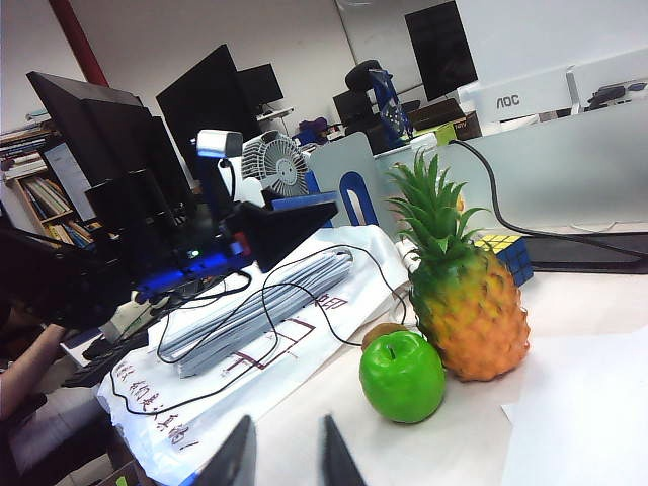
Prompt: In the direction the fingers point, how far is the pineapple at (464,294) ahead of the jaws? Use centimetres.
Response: 26.8 centimetres

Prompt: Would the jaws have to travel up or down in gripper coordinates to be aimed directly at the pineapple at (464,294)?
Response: Down

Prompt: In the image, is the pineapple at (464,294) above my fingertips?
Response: Yes

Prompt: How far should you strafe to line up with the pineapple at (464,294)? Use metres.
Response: Right by 0.124 metres

